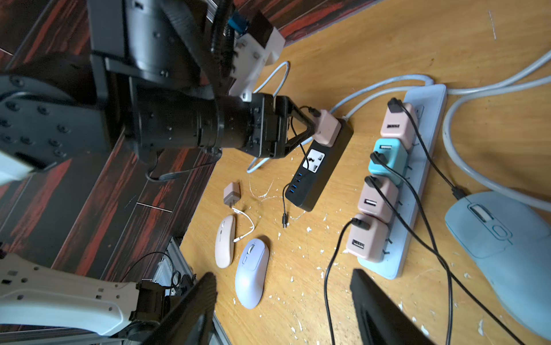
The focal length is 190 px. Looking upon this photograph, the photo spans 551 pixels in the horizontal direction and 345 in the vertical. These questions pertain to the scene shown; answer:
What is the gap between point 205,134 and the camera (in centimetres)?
19.3

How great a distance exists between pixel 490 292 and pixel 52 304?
0.543 m

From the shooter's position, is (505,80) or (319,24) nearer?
(505,80)

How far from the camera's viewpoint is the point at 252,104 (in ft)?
0.711

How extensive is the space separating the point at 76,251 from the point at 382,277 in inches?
30.41

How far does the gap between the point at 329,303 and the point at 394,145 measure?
0.209m

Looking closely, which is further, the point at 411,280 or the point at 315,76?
the point at 315,76

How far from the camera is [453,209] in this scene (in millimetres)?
198

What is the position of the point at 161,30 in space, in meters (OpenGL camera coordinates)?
(-0.082, 0.091, -0.134)

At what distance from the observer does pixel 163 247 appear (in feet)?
2.270

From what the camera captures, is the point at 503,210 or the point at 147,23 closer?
the point at 147,23

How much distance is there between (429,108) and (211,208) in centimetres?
55.6

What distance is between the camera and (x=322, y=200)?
33.2 cm

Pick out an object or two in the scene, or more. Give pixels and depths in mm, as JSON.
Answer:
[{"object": "blue mouse", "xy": [506, 247], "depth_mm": 154}]

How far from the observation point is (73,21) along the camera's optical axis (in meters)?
0.478

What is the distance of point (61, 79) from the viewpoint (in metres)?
0.133

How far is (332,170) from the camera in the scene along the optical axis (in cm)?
33.4

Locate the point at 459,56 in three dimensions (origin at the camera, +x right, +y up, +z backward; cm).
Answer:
(24.9, 14.7, -26.4)
